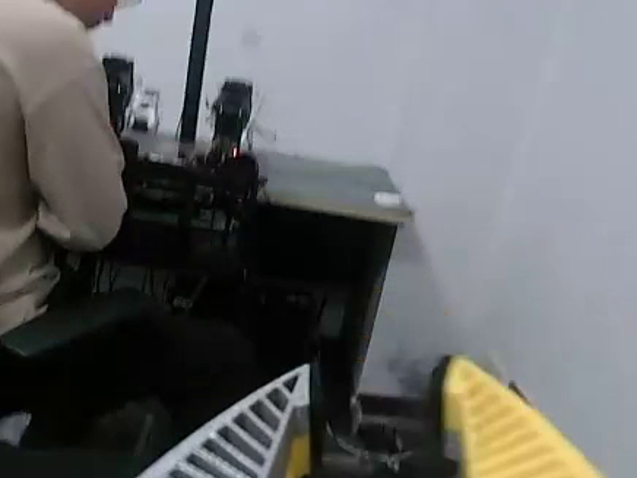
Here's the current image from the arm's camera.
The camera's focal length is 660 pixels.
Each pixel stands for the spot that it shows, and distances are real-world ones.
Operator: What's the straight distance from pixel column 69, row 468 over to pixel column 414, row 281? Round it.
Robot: roughly 179 cm
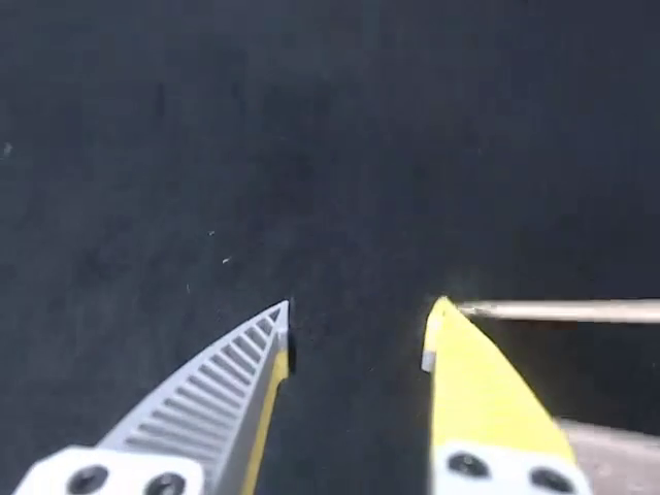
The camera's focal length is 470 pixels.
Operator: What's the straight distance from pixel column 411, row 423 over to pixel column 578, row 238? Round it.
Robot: roughly 12 cm
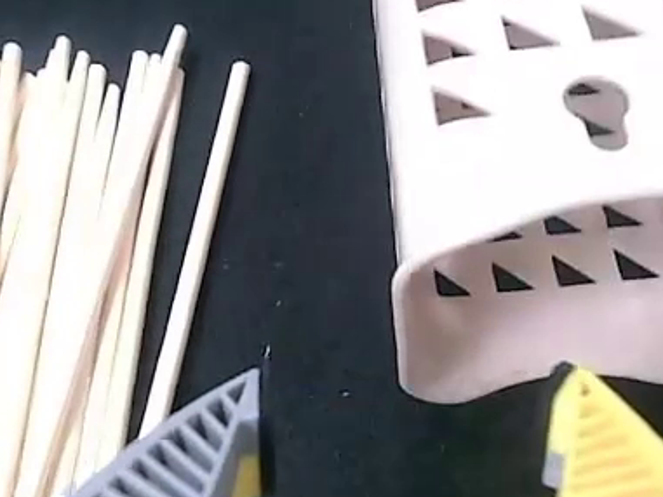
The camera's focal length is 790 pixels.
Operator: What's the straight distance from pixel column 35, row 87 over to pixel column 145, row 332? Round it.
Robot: roughly 10 cm
